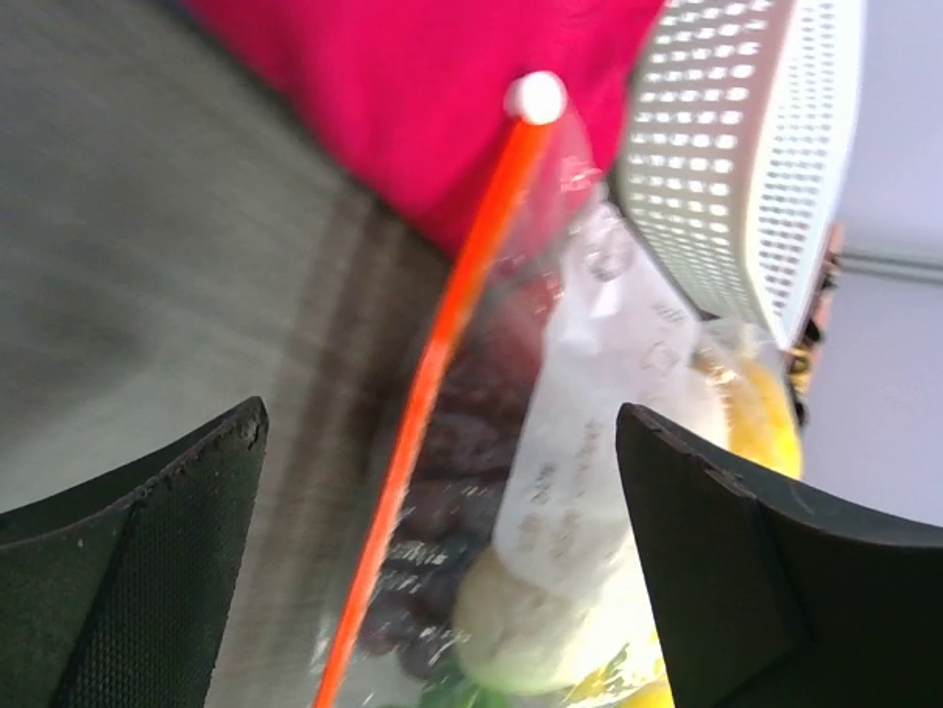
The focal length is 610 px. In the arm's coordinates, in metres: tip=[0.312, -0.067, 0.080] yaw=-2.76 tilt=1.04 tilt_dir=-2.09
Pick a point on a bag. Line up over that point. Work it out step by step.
Bag: pixel (499, 591)
Going straight down, the gripper lands at: (270, 355)
Offset right in the image ≈ 0.031 m
Offset up in the image ≈ -0.077 m
Image right, in the arm's axes = (cos(yaw), sin(yaw)) = (cos(-2.76), sin(-2.76)) = (-0.928, -0.372)
Image up, in the arm's axes = (-sin(yaw), cos(yaw)) = (0.372, -0.928)
Move = offset right * image right + offset up * image up = 0.031 * (-0.928, -0.372) + (-0.077) * (0.372, -0.928) = (-0.057, 0.060) m
Target = tip + move = (0.312, -0.067) + (-0.057, 0.060) = (0.255, -0.007) m
Distance to move = sqrt((-0.057)^2 + 0.060^2) = 0.083 m
Lined up before moving (within 0.02 m)? 0.083 >= 0.02, so no
